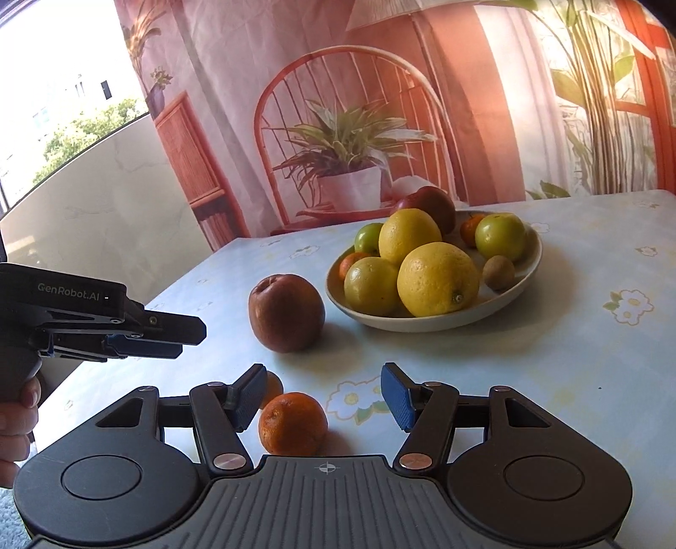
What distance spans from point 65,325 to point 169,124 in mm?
786

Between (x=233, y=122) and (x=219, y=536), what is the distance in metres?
0.747

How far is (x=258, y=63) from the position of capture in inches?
19.79

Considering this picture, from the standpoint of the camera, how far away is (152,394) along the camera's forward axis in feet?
0.261

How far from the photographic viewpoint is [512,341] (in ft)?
0.574

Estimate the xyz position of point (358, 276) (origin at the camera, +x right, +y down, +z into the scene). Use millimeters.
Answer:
(25, -14, 232)

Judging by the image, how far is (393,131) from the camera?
1.608 ft

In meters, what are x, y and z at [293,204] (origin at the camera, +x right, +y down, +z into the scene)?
(-0.070, -0.206, 0.695)

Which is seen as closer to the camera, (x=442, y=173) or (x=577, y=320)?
(x=577, y=320)

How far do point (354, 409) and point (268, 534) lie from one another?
0.150 metres

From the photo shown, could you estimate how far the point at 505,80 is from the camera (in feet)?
1.158

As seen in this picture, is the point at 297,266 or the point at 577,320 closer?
the point at 577,320

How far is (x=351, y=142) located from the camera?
21.11 inches

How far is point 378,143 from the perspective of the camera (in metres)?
0.516

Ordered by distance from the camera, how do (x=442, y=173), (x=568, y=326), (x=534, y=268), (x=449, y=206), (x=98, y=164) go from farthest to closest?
1. (x=98, y=164)
2. (x=442, y=173)
3. (x=449, y=206)
4. (x=534, y=268)
5. (x=568, y=326)

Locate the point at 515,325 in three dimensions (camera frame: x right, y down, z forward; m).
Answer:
(0.130, 0.020, 0.186)

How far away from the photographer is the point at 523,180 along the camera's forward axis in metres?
0.440

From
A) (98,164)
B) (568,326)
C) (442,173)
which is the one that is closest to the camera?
(568,326)

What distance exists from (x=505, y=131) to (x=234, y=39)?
0.561 metres

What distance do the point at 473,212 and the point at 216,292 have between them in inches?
13.94

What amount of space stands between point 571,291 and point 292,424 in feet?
0.713

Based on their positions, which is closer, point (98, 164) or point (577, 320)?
point (577, 320)

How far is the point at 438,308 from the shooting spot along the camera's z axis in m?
0.185
